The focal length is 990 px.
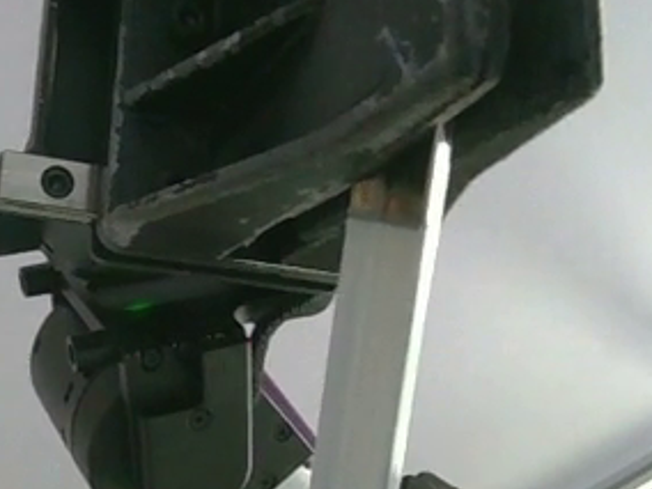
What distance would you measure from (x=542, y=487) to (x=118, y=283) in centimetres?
70.4

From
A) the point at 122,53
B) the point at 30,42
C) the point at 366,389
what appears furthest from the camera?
the point at 30,42

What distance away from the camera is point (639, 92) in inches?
31.34

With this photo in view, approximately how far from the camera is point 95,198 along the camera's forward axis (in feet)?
0.587

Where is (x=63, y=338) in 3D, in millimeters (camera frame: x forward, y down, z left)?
(302, 29, 83)

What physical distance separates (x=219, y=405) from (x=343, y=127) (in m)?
0.155

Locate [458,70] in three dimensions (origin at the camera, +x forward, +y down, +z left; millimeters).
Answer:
(112, -18, -14)

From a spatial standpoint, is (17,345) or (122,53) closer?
(122,53)

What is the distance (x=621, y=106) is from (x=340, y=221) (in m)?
0.672

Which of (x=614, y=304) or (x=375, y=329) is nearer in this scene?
(x=375, y=329)

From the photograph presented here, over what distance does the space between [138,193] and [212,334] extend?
109 mm

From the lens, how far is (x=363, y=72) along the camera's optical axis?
0.128 meters

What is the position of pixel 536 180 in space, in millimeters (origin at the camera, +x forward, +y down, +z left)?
(782, -46, -154)

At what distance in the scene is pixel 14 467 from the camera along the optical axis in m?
0.657

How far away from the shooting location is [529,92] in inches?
4.69

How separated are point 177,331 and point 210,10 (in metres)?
0.111

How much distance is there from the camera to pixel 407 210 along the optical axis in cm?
13.0

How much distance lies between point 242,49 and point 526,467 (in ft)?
2.592

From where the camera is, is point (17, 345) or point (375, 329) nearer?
point (375, 329)

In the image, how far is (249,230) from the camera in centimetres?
16.0

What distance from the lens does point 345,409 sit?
0.413 feet

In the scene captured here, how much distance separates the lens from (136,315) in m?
0.278

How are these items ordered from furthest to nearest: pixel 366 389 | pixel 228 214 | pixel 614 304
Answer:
pixel 614 304, pixel 228 214, pixel 366 389
